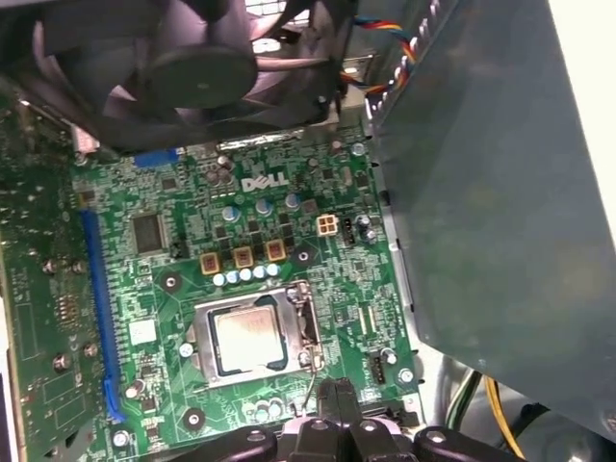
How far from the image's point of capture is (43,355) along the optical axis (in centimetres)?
15.1

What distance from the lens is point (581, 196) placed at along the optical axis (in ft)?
0.286

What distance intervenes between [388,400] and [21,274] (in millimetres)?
186

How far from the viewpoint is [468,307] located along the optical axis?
0.155 metres

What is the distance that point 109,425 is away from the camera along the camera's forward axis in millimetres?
203

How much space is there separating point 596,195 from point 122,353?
21.9 centimetres

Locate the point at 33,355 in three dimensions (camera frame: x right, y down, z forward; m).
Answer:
(-0.107, 0.047, 0.146)

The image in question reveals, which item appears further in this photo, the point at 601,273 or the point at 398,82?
the point at 398,82

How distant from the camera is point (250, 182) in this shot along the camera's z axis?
0.221 meters

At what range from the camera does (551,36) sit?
87mm

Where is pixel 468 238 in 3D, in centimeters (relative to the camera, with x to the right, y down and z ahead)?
(6.1, 0.1, 14.5)

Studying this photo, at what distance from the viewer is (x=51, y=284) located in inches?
6.46

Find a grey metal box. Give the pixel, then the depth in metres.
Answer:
(500, 192), 0.118 metres

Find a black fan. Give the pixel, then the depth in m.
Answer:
[192,59], 0.112 m

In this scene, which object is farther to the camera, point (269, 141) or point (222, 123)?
point (269, 141)

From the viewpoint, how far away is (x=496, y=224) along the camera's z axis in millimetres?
124

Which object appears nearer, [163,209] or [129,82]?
[129,82]

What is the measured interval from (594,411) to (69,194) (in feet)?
0.746

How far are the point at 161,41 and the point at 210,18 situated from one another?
16 mm

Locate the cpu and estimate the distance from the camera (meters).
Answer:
[247, 337], 0.206 meters

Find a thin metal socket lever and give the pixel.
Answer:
[310, 387]
